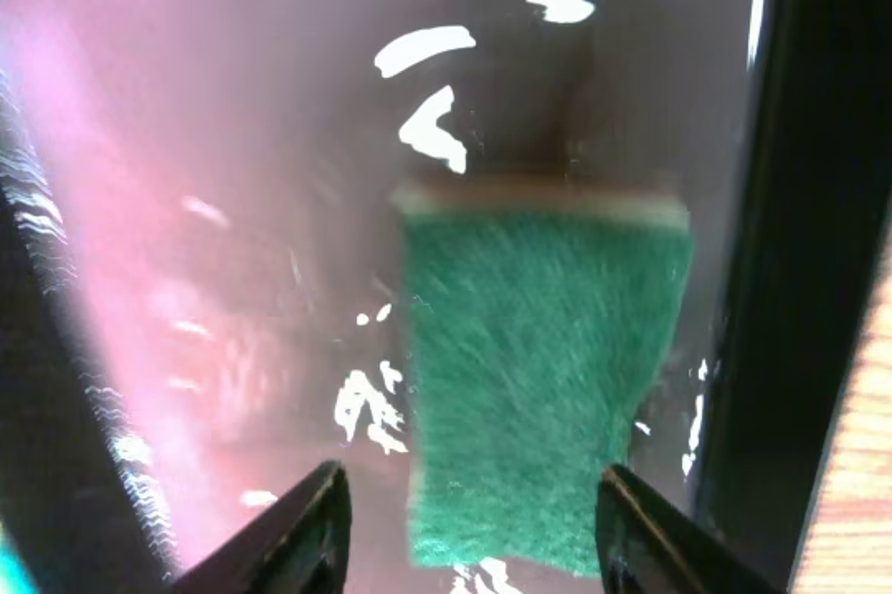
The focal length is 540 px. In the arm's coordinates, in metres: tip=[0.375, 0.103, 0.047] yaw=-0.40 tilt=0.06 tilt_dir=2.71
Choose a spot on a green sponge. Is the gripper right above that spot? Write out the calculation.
Green sponge: at (547, 287)
Spot straight below the gripper: (480, 377)
Gap right in the picture ≈ 0.014 m
Gap up in the picture ≈ 0.022 m
Picture right, in the arm's axes = (cos(yaw), sin(yaw)) = (cos(-0.40), sin(-0.40)) = (0.921, -0.389)
Picture up, in the arm's axes = (-sin(yaw), cos(yaw)) = (0.389, 0.921)
Move = gap right × picture right + gap up × picture up = 0.014 × (0.921, -0.389) + 0.022 × (0.389, 0.921) = (0.021, 0.015) m
Goal = tip + move = (0.375, 0.103) + (0.021, 0.015) = (0.396, 0.118) m
Length of the move = √(0.021² + 0.015²) = 0.026 m
Lined up (within 0.02 m)? 0.026 ≥ 0.02, so no
